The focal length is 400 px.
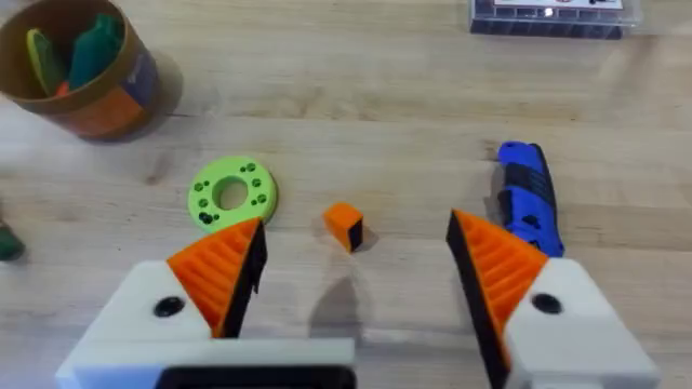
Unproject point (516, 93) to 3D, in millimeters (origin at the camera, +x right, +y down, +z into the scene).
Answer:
(193, -112, 462)

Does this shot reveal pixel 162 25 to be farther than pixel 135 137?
Yes

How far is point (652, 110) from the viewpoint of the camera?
44.9 cm

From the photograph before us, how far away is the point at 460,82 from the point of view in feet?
1.54

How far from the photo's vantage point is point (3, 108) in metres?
0.47

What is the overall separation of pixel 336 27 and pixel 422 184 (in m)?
0.24

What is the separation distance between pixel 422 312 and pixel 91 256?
0.34 metres

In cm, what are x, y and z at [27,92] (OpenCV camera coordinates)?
(-33.7, -10.1, 41.1)

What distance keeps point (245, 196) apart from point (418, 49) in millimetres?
275

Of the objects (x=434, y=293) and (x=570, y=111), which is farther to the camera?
(x=570, y=111)

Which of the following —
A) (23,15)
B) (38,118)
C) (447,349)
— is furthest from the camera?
(38,118)

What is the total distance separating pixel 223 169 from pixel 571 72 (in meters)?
0.42

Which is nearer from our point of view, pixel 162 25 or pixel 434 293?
pixel 434 293

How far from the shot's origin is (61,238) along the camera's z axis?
41.5 centimetres

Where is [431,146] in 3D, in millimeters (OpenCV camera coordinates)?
(91, -48, 442)

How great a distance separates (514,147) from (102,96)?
42.2 centimetres

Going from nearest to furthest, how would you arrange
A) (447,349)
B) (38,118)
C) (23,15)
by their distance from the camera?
(447,349), (23,15), (38,118)

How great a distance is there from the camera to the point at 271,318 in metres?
0.38

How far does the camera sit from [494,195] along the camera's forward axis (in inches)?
16.51

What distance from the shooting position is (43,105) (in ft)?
1.24

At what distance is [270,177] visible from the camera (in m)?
0.41

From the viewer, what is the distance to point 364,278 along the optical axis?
15.46 inches

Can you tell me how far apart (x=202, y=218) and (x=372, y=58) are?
10.76 inches
